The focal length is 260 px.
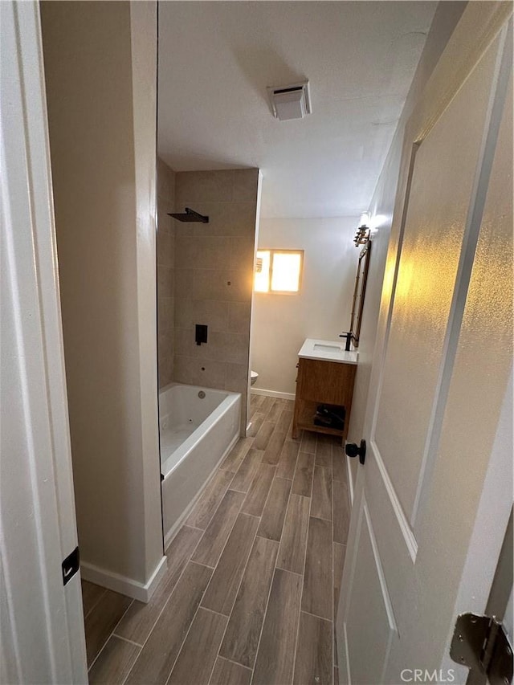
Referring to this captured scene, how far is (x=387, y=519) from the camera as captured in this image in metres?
0.71

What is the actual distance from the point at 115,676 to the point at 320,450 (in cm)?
208

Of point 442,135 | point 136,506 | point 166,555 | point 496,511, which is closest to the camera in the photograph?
point 496,511

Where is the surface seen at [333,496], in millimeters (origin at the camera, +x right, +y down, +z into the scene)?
(608, 1223, 2102)

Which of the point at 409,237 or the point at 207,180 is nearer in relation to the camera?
the point at 409,237

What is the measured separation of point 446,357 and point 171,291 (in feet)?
8.55

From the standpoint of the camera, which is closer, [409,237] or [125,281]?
[409,237]

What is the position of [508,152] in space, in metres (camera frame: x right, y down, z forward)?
(0.34, -0.26, 0.36)

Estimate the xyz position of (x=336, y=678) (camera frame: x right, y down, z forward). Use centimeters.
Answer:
(32, 137, 108)

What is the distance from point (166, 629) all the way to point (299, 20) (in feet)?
8.70

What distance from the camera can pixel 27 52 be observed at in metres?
0.40

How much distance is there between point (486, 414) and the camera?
35 centimetres

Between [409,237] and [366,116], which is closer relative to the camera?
[409,237]

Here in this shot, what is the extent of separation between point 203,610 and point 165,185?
3027 mm

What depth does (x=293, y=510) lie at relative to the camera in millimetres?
1935

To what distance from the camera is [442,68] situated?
0.64m

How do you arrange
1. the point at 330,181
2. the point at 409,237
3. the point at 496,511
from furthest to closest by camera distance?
1. the point at 330,181
2. the point at 409,237
3. the point at 496,511

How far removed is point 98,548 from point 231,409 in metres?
1.36

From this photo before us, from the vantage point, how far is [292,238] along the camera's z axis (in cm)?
362

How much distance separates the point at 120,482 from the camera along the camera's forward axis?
123cm

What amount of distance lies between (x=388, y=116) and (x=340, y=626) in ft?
8.64

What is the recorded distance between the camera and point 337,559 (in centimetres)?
159

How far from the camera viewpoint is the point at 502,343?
0.34 m
